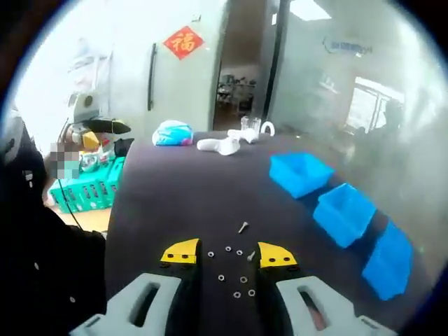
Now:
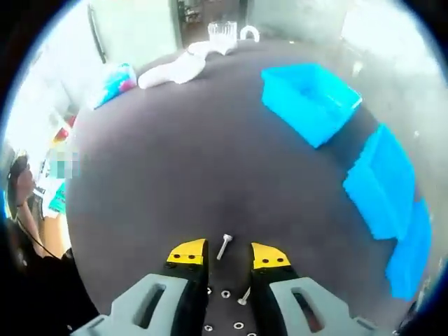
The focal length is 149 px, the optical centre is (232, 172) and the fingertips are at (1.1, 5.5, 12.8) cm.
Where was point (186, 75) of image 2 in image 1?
[227, 151]
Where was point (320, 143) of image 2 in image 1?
[300, 196]
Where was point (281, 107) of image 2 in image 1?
[280, 177]
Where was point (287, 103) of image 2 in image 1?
[282, 174]
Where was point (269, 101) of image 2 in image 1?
[273, 174]
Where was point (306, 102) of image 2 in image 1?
[295, 175]
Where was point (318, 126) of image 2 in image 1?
[299, 187]
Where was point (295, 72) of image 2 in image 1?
[290, 158]
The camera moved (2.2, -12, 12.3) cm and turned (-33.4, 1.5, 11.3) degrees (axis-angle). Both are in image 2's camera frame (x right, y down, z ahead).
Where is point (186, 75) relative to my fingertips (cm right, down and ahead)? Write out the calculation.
In image 1: (227, 151)
Lens distortion: too large to triangulate
Estimated depth ≈ 22.0 cm
Right of the camera ≈ -8.3 cm
Down from the camera ≈ -17.8 cm
From the fingertips = (right, down, depth) - fingertips = (-8.3, -17.8, 22.0) - (1.1, 5.5, 12.8) = (-9.4, -23.3, 9.2) cm
If I closed now, would that point be between the fingertips? no
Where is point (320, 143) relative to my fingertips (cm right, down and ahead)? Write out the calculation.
In image 1: (300, 196)
Lens distortion: too large to triangulate
Estimated depth ≈ 16.6 cm
Right of the camera ≈ 11.6 cm
Down from the camera ≈ -3.7 cm
From the fingertips = (right, down, depth) - fingertips = (11.6, -3.7, 16.6) - (1.1, 5.5, 12.8) = (10.5, -9.2, 3.8) cm
If I closed now, would that point be between the fingertips? no
